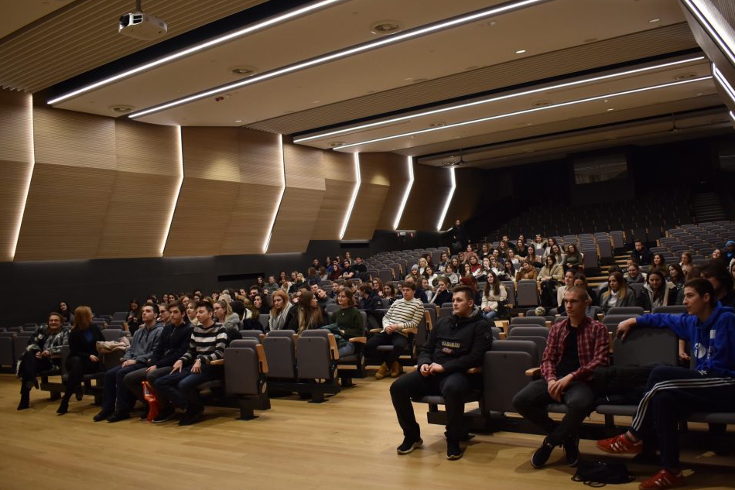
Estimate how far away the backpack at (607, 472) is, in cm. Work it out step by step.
Opposite edges: (571, 478), (632, 472)
Real size ≈ 33.6 cm
Apparent size = √((632 − 571)² + (478 − 472)²) = 61 px
Focal length ≈ 600 px
Distance = focal length × real size / apparent size = 600 × 33.6 / 61 = 330.5 cm
